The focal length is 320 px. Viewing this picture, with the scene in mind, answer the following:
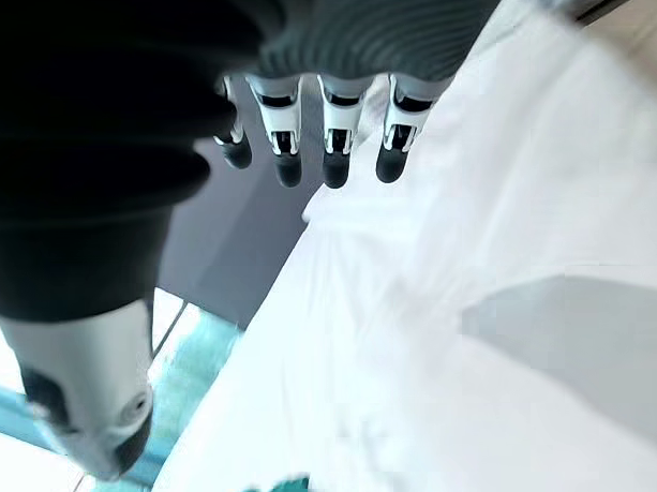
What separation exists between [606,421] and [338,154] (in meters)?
0.203

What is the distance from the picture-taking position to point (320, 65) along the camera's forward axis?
8.0 cm

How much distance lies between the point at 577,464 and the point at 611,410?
1.38 inches

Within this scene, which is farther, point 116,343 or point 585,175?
point 585,175

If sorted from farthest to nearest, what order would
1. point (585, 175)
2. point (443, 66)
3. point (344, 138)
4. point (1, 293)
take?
point (585, 175)
point (344, 138)
point (443, 66)
point (1, 293)

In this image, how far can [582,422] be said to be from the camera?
0.182m

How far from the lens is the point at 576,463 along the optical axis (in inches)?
6.84

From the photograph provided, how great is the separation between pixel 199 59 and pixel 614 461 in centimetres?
24.3

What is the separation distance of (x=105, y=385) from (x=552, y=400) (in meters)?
0.237

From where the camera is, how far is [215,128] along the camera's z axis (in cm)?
6.1

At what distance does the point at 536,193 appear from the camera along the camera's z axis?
0.277 meters

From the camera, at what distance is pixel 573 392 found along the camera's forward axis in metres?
0.192

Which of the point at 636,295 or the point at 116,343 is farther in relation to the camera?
the point at 636,295

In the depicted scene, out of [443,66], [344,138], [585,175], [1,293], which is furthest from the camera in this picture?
[585,175]

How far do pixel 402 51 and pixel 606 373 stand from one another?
211 millimetres

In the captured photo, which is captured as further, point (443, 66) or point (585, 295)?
point (585, 295)

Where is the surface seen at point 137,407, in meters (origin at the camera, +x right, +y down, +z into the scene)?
(-0.046, 0.039, 0.075)

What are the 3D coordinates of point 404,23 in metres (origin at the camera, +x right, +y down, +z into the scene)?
(0.016, -0.047, 0.072)

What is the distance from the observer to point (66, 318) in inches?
2.20

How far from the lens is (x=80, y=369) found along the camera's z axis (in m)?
0.062

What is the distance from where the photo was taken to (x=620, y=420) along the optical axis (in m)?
0.169

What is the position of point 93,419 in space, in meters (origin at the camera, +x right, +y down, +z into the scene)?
(-0.053, 0.039, 0.069)

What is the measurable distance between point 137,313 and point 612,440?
23.1 cm
